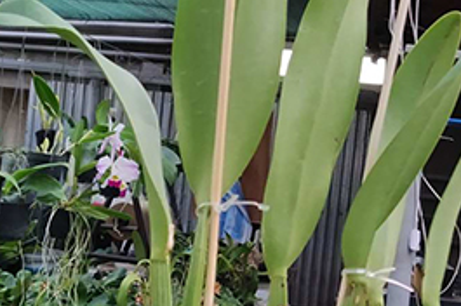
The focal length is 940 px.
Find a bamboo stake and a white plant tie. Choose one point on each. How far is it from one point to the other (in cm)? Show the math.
Bamboo stake: at (216, 178), depth ≈ 53.4 cm
White plant tie: at (380, 275), depth ≈ 57.4 cm
Offset across the image ≈ 11.3 cm
Depth offset = 57.4 - 53.4 = 4.0 cm
Total distance = √(offset across the image² + depth offset²) = √(11.3² + 4.0²) = 12.0 cm
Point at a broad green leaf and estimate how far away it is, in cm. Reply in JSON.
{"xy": [326, 79], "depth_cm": 56.7}
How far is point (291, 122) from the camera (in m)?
0.569
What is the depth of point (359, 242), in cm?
55.0
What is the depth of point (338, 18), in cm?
56.4
